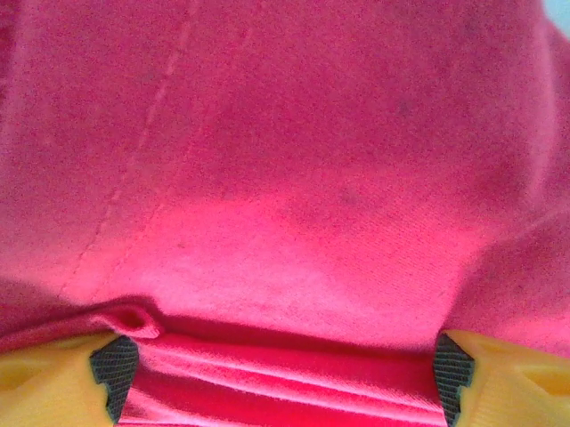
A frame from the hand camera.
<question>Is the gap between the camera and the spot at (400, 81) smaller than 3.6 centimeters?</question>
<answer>No.</answer>
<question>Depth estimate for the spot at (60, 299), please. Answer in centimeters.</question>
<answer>Roughly 8.4 centimeters.</answer>
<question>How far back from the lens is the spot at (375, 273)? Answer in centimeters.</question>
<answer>The depth is 8.5 centimeters.</answer>
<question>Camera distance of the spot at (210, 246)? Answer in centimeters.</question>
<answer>The depth is 8.0 centimeters.</answer>
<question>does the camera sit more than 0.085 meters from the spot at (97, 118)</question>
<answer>No.</answer>
